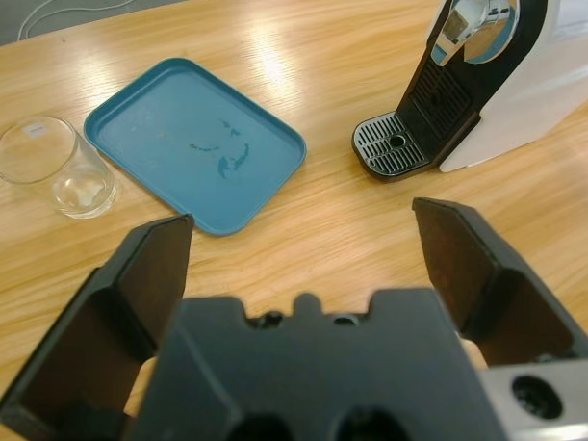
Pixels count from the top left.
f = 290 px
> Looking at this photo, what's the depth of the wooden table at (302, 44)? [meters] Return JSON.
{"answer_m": 0.441}
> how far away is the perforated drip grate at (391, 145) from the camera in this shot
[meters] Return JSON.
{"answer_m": 0.351}
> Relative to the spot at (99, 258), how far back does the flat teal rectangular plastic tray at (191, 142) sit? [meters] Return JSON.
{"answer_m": 0.061}
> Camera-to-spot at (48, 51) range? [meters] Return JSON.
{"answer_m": 0.405}
